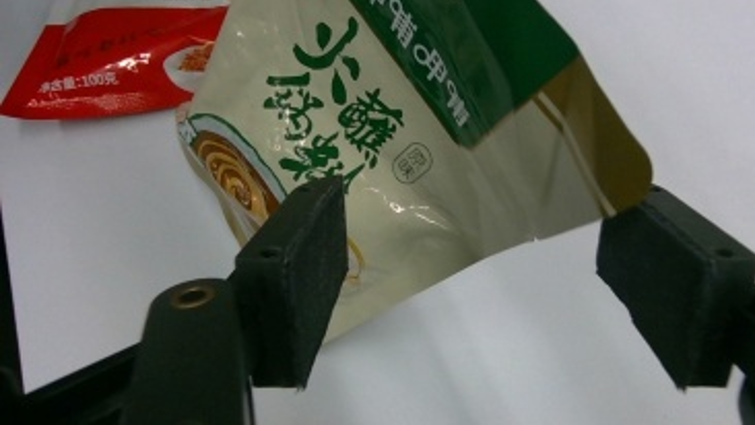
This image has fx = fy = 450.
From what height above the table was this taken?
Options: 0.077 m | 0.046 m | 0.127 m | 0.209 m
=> 0.209 m
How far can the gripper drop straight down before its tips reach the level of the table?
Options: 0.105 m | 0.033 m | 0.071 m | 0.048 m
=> 0.105 m
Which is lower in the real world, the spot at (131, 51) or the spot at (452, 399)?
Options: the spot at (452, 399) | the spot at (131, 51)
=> the spot at (452, 399)
